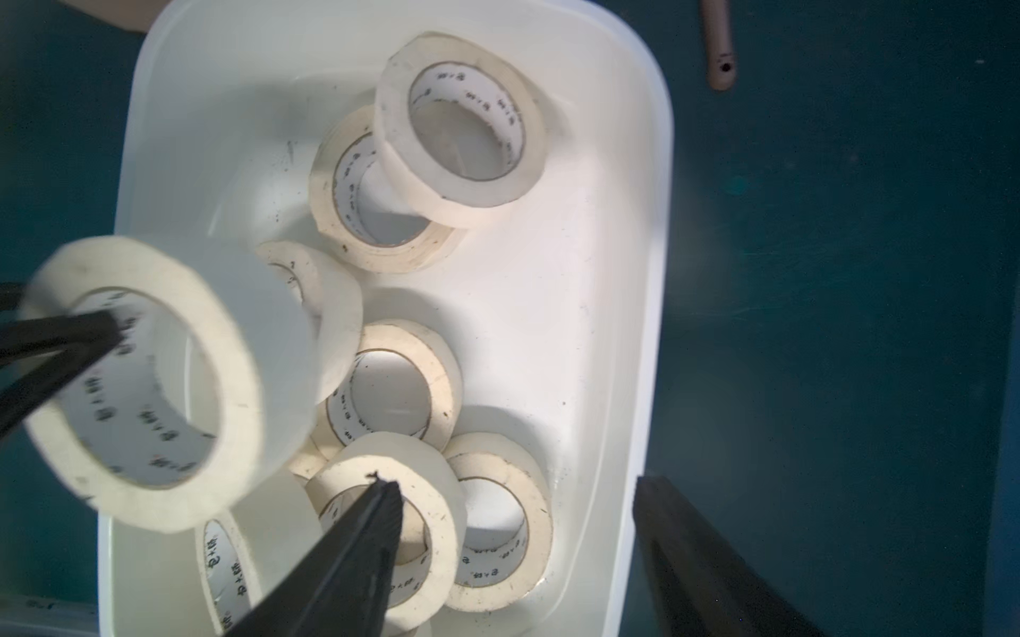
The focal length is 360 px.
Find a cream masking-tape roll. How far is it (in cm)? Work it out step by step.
Location: (154, 472)
Edge pixels: (163, 236), (180, 530)
Size in the image = sqrt((180 - 163)^2 + (530 - 236)^2) = 294 px
Real size: about 11.4 cm
Depth = focal length * real size / size in the image = 360 * 11.4 / 294 = 14.0 cm
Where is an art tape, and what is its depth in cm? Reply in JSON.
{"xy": [345, 157], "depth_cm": 26.7}
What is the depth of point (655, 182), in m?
0.218
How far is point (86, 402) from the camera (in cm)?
15.4
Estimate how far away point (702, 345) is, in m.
0.302
